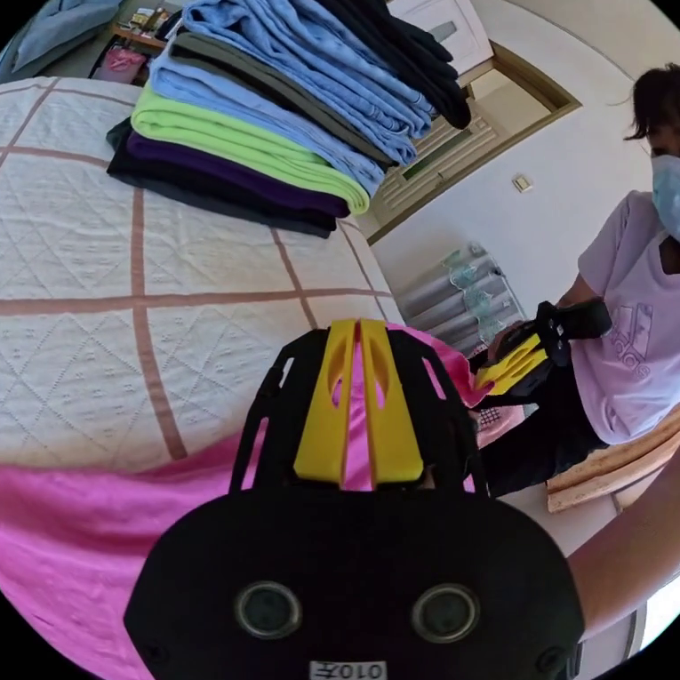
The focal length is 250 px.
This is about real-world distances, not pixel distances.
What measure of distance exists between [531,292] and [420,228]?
91.0 cm

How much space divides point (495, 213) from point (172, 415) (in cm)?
188.0

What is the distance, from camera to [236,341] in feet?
0.798

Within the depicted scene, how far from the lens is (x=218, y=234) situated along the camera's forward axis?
0.897ft

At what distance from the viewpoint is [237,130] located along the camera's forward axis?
7.85 inches

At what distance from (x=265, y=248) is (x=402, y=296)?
1.522m

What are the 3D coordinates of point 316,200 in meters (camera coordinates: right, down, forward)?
(-0.039, -0.225, 0.366)

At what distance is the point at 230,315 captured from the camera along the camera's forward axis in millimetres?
249

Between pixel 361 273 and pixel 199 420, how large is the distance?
1.378 ft

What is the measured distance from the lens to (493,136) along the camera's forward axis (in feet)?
6.573

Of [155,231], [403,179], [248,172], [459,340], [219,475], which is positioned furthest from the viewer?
[403,179]

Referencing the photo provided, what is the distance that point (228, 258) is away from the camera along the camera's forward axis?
10.80 inches

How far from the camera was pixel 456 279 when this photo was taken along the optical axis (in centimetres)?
147.2

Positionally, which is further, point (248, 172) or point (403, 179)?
point (403, 179)

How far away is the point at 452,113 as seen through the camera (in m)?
0.249

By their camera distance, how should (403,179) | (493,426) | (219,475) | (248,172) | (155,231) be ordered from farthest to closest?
(403,179)
(493,426)
(248,172)
(155,231)
(219,475)

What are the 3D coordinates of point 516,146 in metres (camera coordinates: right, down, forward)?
(1.214, -1.319, 1.116)

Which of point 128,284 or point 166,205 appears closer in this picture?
point 128,284

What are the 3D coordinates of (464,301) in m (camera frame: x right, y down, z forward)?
(0.788, -0.236, 1.451)

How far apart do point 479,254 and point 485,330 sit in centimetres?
48.9

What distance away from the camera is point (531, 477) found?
55.7 cm

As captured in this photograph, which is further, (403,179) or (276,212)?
(403,179)

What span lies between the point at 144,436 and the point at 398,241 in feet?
6.393
